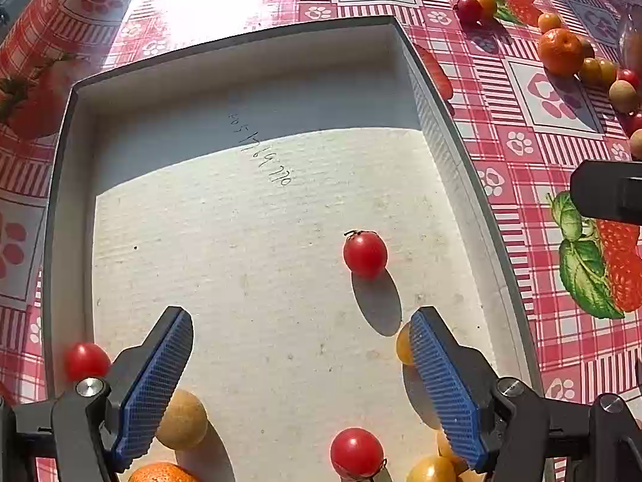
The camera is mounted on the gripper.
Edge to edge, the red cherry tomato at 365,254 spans 0.020 m.
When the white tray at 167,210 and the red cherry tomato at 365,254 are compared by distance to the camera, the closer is the red cherry tomato.
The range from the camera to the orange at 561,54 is 0.206 m.
